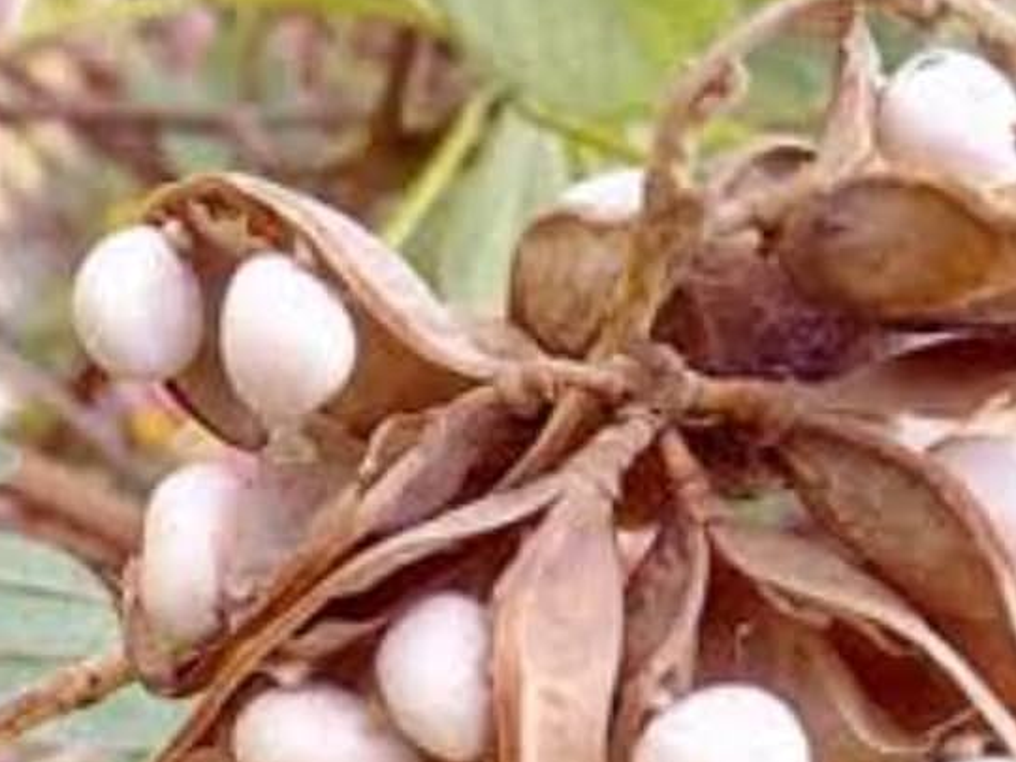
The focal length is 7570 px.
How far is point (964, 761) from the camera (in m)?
0.272
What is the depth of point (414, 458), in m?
0.273
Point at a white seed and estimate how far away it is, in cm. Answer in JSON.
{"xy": [326, 755], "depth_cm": 27.1}
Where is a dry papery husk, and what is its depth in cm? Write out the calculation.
Pixel: (347, 264)
Opposite edges: (147, 204), (463, 388)
Size in pixels = √((463 - 147)² + (388 - 204)²) = 366 px
Actual size ≈ 1.4 cm
Distance = focal length × actual size / size in pixels = 7570 × 1.4 / 366 = 29.0 cm
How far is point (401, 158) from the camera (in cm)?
44.9
